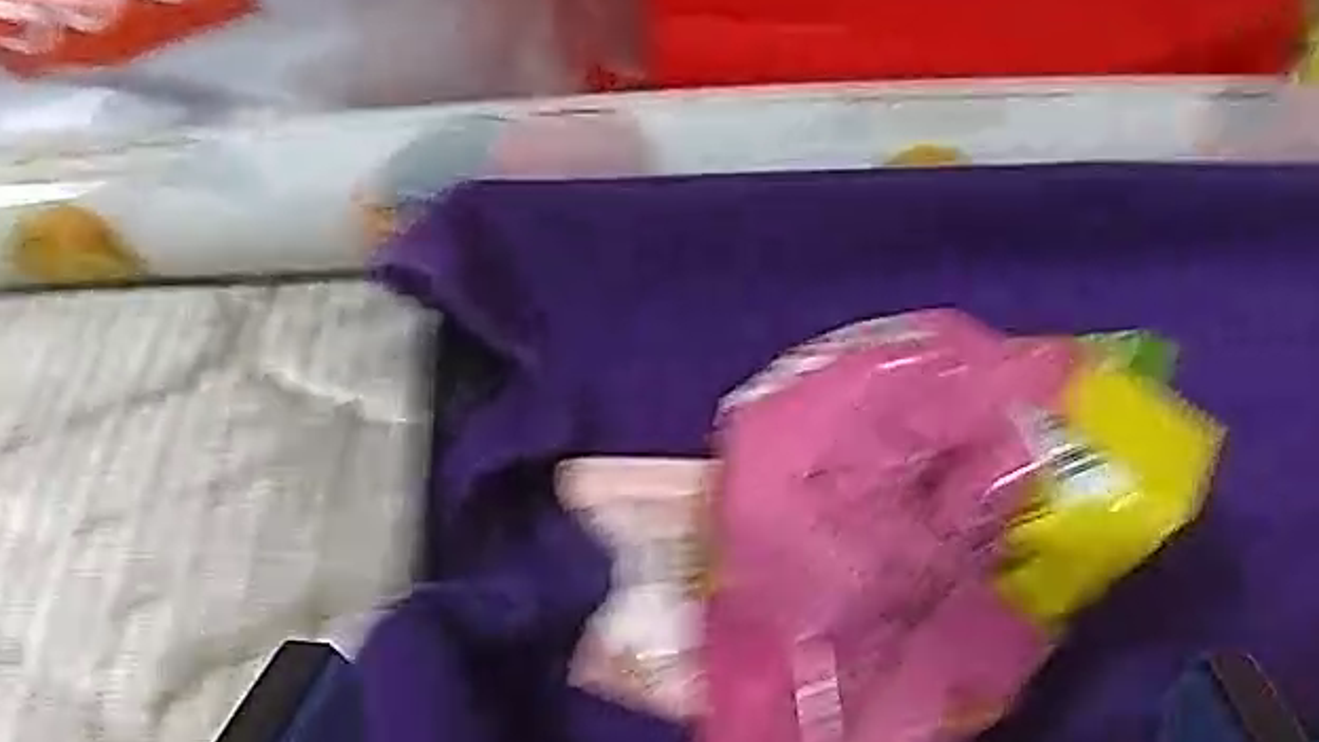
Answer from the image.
1. If this image had been mistakenly mirrored left-to-right, on which side of the yellow packet near (1106, 493) would the pink packet near (861, 557) appear, left or right?
Right.
2. In the camera image, which way should you not move to go from the pink packet near (861, 557) toward the yellow packet near (1106, 493), right or left?
Left.
